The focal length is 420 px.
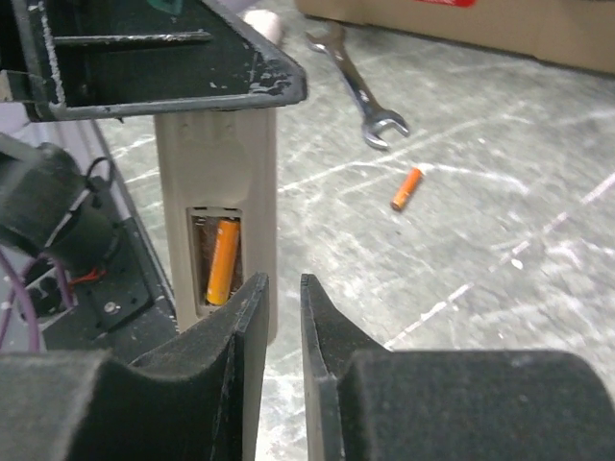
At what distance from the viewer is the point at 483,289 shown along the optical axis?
1.079 feet

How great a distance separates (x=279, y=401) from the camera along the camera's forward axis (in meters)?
0.325

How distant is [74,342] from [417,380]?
1.439 feet

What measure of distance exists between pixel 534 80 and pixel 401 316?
0.908ft

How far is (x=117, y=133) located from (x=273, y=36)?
0.238 m

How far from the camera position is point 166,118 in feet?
0.523

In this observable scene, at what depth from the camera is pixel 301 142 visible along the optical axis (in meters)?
0.451

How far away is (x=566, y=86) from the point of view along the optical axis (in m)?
0.401

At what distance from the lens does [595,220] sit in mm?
333

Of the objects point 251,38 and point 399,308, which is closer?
point 251,38

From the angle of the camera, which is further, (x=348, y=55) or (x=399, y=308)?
(x=348, y=55)

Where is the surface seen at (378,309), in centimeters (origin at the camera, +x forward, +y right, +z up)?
(34.1, 5.7, -6.4)

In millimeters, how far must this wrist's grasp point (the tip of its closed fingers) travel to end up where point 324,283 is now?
218

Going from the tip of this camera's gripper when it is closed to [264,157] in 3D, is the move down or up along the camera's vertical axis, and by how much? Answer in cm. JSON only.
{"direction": "up", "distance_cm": 4.7}

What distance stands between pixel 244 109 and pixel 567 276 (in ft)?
0.933

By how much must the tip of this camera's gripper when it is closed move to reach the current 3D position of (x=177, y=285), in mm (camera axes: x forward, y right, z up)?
(39, -50, -7)

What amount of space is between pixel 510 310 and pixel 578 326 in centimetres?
4.4

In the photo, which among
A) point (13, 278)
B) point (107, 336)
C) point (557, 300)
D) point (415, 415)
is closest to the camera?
point (415, 415)

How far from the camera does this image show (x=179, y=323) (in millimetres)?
196

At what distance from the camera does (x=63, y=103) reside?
13.2cm

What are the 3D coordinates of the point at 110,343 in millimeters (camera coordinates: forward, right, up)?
(384, -184, -105)

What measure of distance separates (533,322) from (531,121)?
194 mm

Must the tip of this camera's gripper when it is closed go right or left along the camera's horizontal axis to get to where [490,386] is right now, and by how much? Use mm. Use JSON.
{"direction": "right", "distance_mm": 23}

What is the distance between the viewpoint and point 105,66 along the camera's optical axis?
14.1cm

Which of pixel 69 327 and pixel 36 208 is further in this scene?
pixel 69 327

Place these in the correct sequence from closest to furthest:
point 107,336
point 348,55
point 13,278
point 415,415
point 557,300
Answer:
point 415,415 → point 557,300 → point 13,278 → point 107,336 → point 348,55

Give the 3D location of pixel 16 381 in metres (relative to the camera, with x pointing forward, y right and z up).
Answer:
(0.031, -0.022, -0.012)
